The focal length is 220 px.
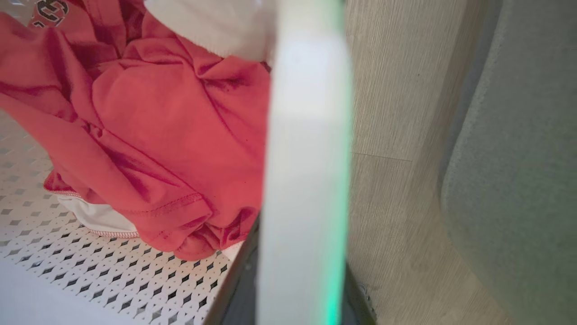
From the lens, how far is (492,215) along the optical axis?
0.155 metres

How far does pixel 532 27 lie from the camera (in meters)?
0.152

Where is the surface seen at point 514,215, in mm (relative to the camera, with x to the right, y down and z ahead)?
(148, 35, 140)

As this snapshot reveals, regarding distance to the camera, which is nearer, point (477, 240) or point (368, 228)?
point (477, 240)

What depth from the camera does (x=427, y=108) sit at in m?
0.307

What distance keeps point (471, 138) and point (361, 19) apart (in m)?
0.211

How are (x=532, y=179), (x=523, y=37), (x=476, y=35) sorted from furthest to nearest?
1. (x=476, y=35)
2. (x=523, y=37)
3. (x=532, y=179)

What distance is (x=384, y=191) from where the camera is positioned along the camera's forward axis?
13.60 inches

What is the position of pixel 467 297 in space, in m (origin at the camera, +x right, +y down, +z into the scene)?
(0.313, 0.238, 0.373)

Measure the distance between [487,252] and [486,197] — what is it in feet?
0.130

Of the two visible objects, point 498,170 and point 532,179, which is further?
point 498,170

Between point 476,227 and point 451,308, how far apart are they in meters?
0.332

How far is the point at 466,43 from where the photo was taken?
28.1 centimetres

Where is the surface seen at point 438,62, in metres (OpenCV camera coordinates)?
(0.202, -0.131, 0.292)

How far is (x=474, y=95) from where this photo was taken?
19.7 centimetres

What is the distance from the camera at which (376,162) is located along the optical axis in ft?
1.105

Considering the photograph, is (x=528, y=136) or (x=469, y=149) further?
(x=469, y=149)

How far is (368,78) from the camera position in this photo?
31.2cm

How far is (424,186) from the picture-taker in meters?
0.333

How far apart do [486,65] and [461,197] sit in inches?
4.72

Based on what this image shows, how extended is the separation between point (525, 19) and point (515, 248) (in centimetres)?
17.1

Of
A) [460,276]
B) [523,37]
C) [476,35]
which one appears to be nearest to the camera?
[523,37]

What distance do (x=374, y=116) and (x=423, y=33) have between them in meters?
0.122
